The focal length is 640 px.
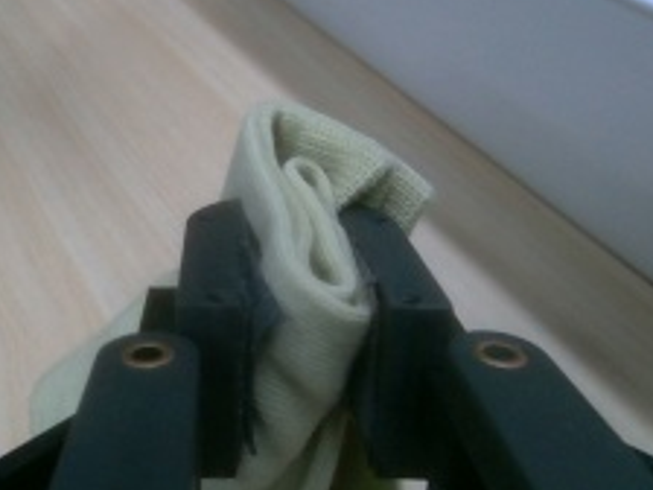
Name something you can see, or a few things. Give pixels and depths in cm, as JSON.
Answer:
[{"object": "pale yellow-green knitted cloth", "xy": [316, 255], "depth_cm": 8.6}]

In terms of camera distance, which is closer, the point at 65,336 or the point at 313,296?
the point at 313,296

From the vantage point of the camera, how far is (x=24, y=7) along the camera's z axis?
0.292m

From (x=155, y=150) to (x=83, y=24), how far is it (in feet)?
0.322

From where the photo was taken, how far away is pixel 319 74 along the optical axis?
0.811ft

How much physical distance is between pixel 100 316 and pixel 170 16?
154 millimetres

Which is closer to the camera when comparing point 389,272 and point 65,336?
point 389,272

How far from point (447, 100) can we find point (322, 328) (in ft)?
0.489

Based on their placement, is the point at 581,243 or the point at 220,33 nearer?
the point at 581,243

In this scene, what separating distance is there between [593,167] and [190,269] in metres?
0.128

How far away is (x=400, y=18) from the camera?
202 millimetres

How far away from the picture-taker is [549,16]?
15.0 centimetres

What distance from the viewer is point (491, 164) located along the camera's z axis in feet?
0.712

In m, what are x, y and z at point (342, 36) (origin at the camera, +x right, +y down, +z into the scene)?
(0.006, -0.080, 0.244)

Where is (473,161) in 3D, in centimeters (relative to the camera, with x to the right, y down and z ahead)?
(4.7, -2.8, 21.8)

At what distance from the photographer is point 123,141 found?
0.768 ft

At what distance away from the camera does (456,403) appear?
68 mm

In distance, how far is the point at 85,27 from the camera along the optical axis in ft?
0.914
